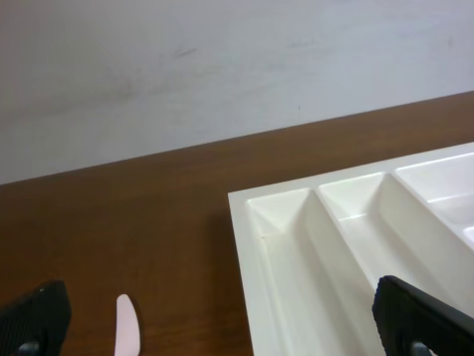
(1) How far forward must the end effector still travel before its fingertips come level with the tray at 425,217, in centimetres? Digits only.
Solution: 17.0
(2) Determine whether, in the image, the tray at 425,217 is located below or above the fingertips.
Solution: above
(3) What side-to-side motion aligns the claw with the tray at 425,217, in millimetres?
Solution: right by 178
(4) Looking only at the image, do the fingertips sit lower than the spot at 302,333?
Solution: no
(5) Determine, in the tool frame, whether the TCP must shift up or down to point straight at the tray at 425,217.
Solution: down
